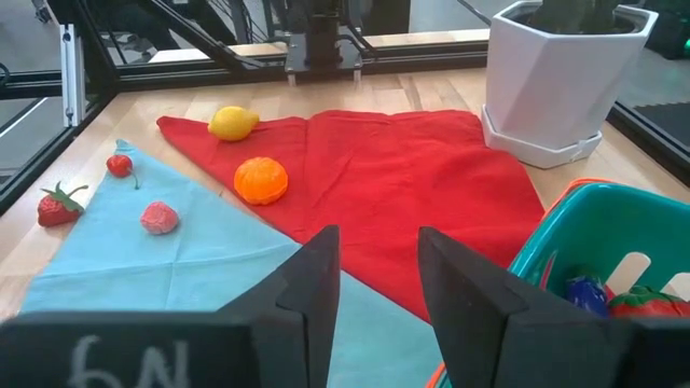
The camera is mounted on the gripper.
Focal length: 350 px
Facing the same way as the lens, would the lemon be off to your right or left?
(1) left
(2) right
1
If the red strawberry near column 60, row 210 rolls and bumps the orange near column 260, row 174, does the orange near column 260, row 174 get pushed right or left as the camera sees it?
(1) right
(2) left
1
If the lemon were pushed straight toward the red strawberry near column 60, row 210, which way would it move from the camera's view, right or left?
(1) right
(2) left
2
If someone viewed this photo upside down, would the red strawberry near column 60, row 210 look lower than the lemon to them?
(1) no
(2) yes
1
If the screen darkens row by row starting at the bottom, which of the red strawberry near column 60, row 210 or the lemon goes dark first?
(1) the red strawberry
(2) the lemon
1
